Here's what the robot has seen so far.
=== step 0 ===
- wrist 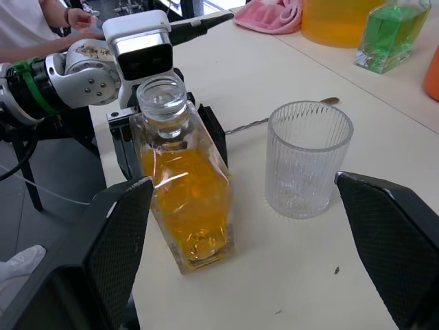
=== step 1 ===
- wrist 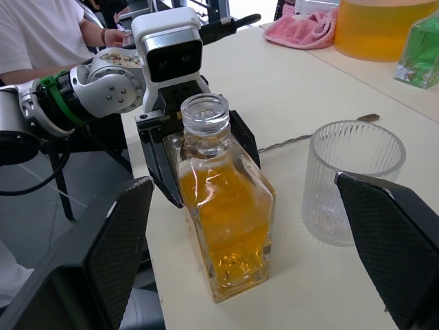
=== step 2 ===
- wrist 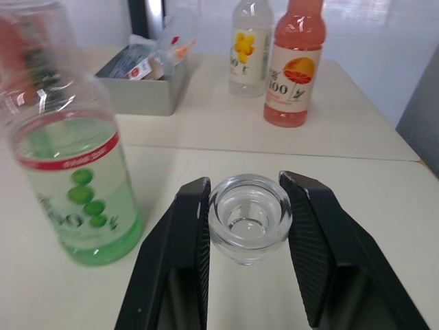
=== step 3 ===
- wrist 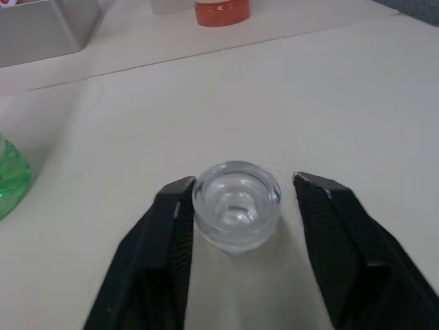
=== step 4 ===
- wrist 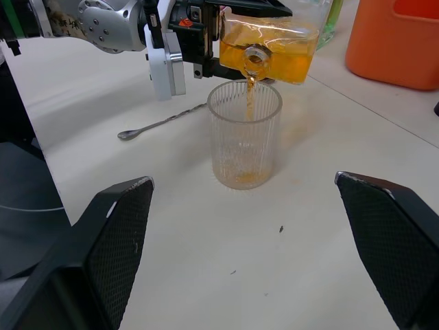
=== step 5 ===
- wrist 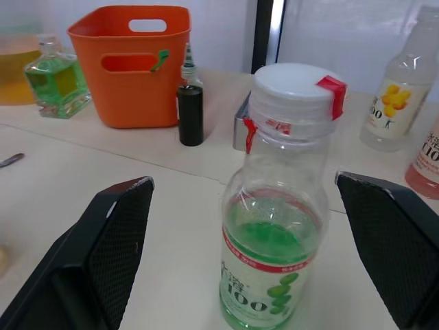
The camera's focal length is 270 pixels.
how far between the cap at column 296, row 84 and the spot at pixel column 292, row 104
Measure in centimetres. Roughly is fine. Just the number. 1
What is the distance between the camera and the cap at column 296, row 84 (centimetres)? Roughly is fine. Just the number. 10
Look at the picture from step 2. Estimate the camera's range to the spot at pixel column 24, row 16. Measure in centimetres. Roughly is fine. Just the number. 13
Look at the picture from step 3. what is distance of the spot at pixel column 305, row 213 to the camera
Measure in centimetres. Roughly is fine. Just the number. 9
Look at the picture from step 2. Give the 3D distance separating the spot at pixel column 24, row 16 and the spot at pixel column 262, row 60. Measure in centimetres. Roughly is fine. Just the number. 35
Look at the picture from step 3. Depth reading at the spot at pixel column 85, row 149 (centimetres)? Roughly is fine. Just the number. 16
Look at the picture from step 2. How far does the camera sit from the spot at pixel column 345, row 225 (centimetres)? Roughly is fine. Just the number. 6
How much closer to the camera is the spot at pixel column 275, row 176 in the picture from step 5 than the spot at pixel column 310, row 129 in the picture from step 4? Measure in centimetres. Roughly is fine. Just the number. 23
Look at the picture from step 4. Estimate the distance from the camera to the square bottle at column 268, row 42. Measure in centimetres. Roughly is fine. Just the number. 24
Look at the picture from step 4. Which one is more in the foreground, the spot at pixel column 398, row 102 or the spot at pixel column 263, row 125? spot at pixel column 263, row 125
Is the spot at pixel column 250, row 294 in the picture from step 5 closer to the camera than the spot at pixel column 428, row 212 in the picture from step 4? No.
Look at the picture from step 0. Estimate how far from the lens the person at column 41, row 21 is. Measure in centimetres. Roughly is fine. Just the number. 93
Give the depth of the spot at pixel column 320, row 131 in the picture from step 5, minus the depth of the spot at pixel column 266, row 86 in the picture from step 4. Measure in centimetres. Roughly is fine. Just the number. -16
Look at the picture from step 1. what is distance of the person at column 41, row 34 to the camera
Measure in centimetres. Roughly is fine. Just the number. 86
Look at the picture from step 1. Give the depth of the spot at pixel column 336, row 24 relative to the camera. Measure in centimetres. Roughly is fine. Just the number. 53
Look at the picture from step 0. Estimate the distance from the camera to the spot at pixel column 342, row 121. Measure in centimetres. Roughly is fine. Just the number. 23
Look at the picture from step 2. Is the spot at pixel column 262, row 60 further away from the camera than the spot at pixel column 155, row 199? Yes.
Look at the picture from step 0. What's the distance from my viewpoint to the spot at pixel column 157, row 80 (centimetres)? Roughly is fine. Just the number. 17
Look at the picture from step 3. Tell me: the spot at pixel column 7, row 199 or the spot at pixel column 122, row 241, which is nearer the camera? spot at pixel column 122, row 241
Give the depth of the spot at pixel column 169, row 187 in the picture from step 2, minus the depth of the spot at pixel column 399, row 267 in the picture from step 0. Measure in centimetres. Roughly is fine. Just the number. 21
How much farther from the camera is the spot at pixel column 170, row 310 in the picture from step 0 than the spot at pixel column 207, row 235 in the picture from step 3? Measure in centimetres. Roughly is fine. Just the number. 12
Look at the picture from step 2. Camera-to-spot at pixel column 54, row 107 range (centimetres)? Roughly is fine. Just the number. 14
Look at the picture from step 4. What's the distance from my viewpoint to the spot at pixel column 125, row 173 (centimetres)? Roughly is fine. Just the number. 30
